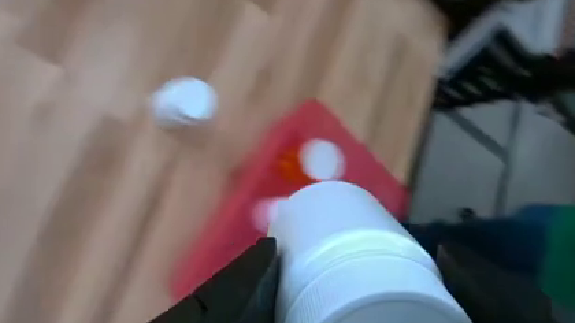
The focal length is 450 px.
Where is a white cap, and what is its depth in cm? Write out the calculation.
Position in the image: (182, 100)
Opposite edges: (181, 78), (187, 124)
Size in the image = √((187 − 181)² + (124 − 78)²) = 46 px
Actual size ≈ 4.0 cm
Depth = focal length × actual size / size in the image = 450 × 4.0 / 46 = 39.1 cm
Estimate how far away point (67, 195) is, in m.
0.390
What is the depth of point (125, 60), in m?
0.422
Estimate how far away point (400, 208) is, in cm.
55.2
